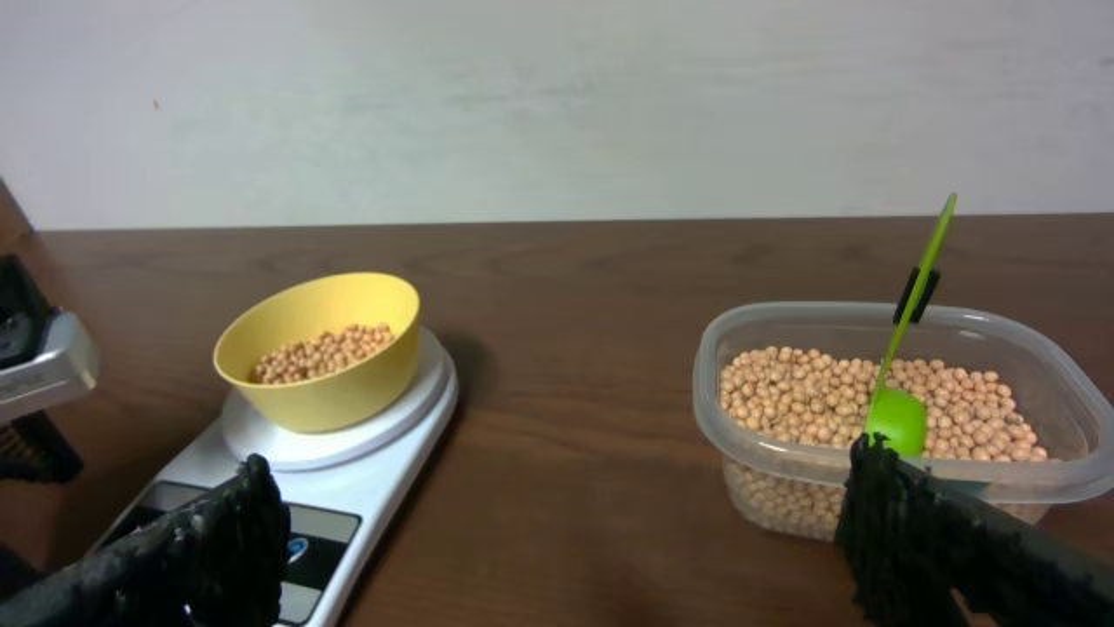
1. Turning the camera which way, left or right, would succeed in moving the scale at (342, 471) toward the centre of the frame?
Left.
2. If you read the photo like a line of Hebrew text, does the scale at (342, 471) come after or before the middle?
After.
